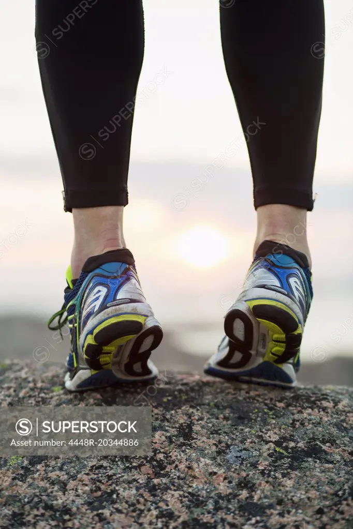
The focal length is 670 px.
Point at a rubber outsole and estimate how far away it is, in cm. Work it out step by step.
Pixel: (245, 345)
Edge pixels: (233, 379), (290, 311)
Size in pixels = sqrt((290 - 233)^2 + (379 - 311)^2) = 89 px
Actual size: about 11.9 cm
Depth = focal length * actual size / size in pixels = 670 * 11.9 / 89 = 89.6 cm
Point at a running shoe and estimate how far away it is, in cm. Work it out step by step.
Pixel: (107, 324)
Edge pixels: (105, 252), (109, 386)
Size in pixels = sqrt((109 - 105)^2 + (386 - 252)^2) = 134 px
Actual size: about 17.5 cm
Depth = focal length * actual size / size in pixels = 670 * 17.5 / 134 = 87.5 cm
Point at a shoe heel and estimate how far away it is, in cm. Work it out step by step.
Pixel: (110, 339)
Edge pixels: (86, 361), (138, 314)
Size in pixels = sqrt((138 - 86)^2 + (361 - 314)^2) = 70 px
Actual size: about 8.7 cm
Depth = focal length * actual size / size in pixels = 670 * 8.7 / 70 = 83.3 cm
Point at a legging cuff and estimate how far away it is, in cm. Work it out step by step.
Pixel: (94, 198)
Edge pixels: (63, 200), (127, 196)
Size in pixels = sqrt((127 - 63)^2 + (200 - 196)^2) = 64 px
Actual size: about 8.4 cm
Depth = focal length * actual size / size in pixels = 670 * 8.4 / 64 = 87.9 cm
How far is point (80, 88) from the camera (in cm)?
86.7
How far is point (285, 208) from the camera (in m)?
0.891
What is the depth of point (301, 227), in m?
0.906
